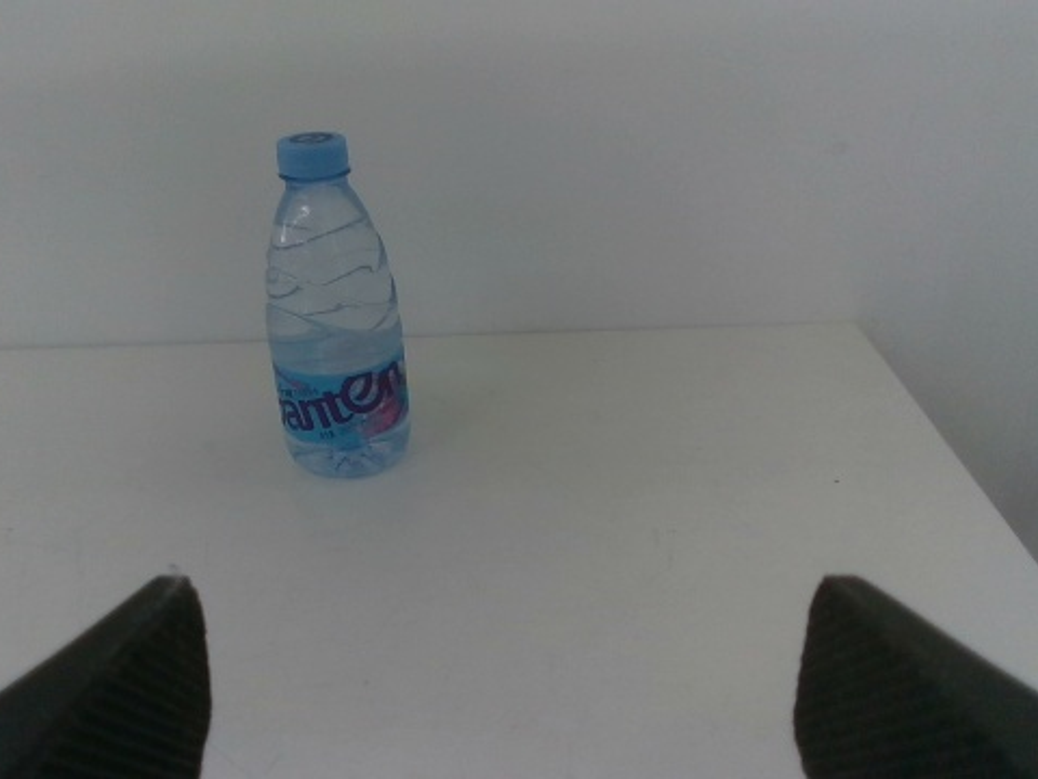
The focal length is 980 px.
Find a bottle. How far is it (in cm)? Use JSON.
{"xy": [334, 325], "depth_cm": 46.0}
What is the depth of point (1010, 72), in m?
0.57
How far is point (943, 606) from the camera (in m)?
0.39
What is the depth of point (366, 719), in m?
0.35
